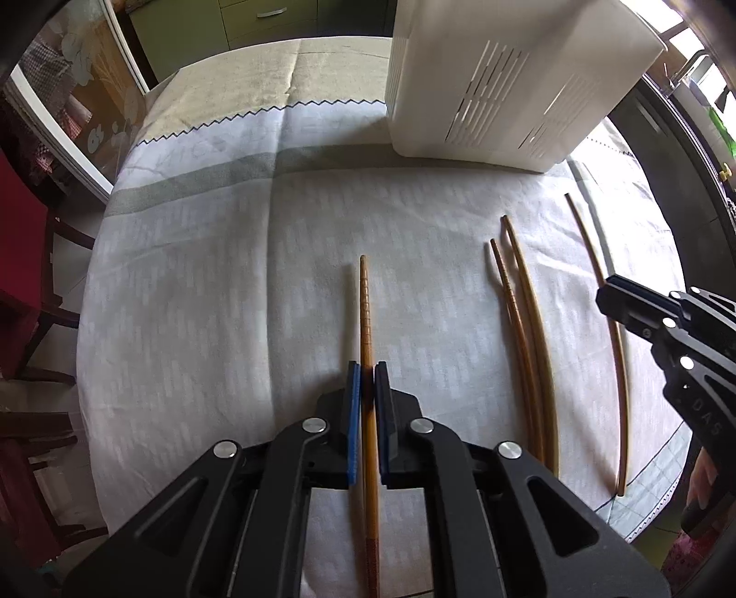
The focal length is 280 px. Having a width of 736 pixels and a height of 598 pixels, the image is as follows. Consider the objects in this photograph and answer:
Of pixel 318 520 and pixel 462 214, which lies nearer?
pixel 318 520

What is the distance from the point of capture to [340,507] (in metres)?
0.12

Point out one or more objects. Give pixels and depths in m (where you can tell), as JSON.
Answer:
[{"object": "white slotted utensil holder", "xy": [506, 83], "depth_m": 0.097}, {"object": "paler chopstick", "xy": [617, 353]}]

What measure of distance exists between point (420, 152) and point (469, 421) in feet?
0.53

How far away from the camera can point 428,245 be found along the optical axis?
0.497ft

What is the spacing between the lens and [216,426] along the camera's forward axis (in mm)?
120

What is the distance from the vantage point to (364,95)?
18.1 centimetres

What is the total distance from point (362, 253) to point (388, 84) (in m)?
0.12

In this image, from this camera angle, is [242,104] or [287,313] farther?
[242,104]

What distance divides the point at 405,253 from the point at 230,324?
0.325ft

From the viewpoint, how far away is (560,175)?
0.18 meters

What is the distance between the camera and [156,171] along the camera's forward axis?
0.500 feet

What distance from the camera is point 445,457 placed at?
0.07 metres

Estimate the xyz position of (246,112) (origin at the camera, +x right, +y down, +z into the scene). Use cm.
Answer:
(-9.3, -14.8, 17.0)

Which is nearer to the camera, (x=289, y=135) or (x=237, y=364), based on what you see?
(x=237, y=364)

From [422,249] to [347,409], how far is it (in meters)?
0.10

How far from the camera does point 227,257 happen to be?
142mm

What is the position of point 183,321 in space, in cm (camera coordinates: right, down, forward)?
(-9.9, 1.1, 13.1)
